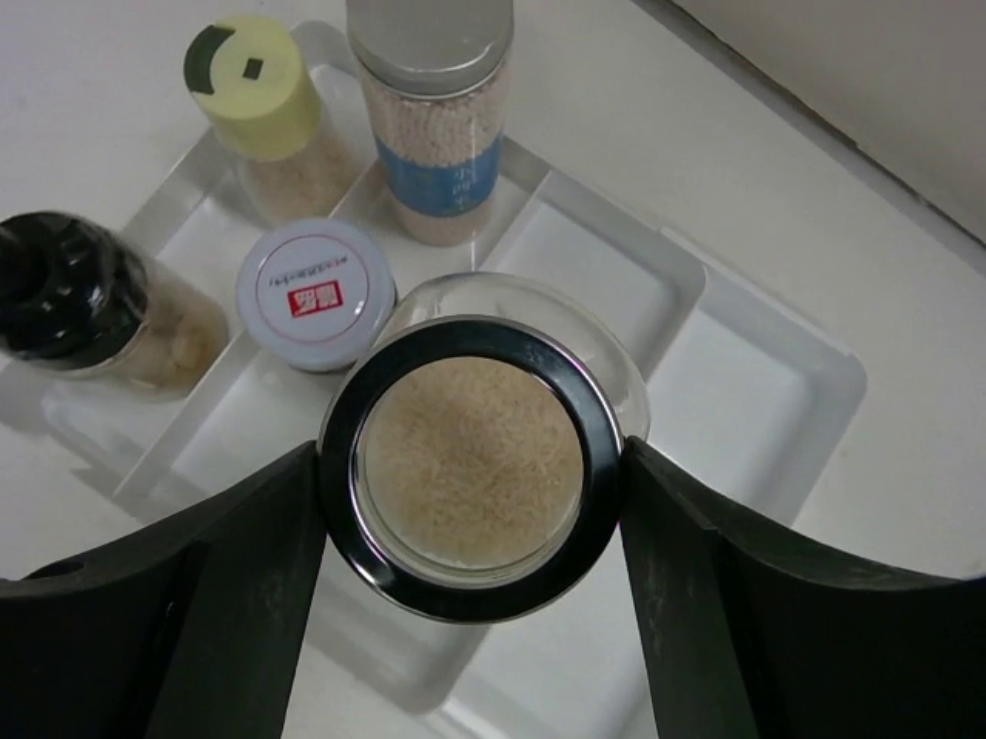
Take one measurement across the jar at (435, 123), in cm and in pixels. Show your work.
Actual size: about 5.3 cm
Edge pixels: (372, 123), (503, 123)
Apparent size = 503 - 372 = 131 px
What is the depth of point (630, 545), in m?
0.134
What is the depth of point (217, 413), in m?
0.323
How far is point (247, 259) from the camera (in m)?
0.240
